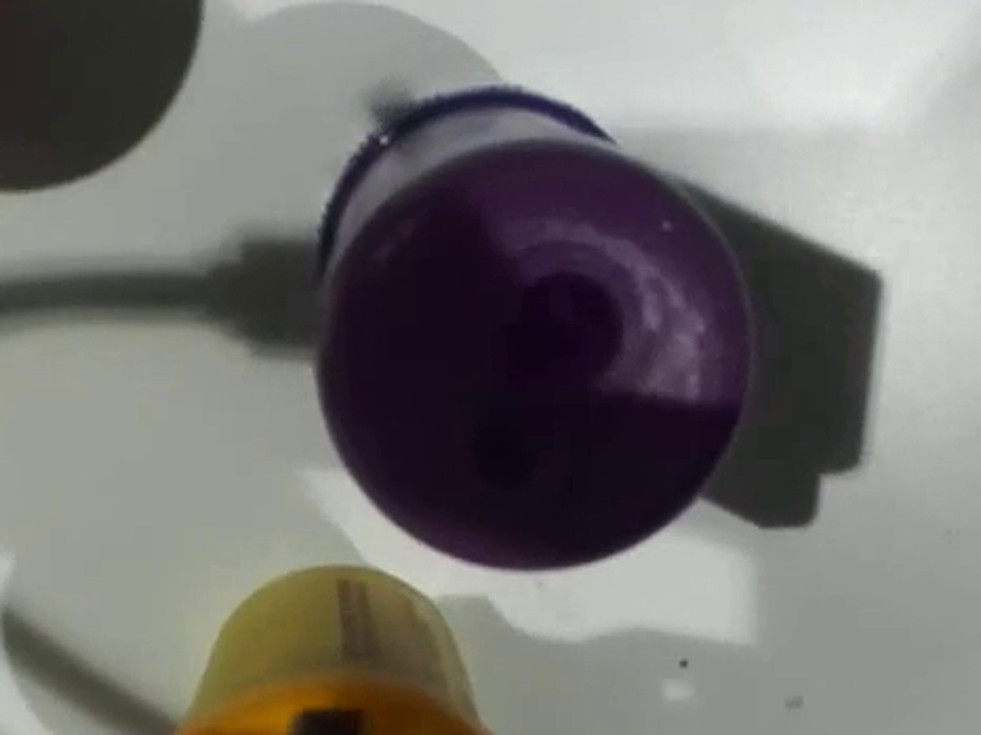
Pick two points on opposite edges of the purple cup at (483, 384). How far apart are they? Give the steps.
True size ≈ 4.4 cm
Edges: (386, 514), (646, 167)
Size in pixels = sqrt((646 - 386)^2 + (514 - 167)^2) = 434 px
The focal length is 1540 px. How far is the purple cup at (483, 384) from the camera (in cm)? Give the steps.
Distance = focal length * true size / size in pixels = 1540 * 4.4 / 434 = 15.6 cm
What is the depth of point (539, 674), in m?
0.23
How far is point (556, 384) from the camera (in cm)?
15.6
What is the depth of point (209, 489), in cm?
21.9
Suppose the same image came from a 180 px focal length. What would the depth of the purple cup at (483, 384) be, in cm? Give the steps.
Distance = focal length * true size / size in pixels = 180 * 4.4 / 434 = 1.8 cm
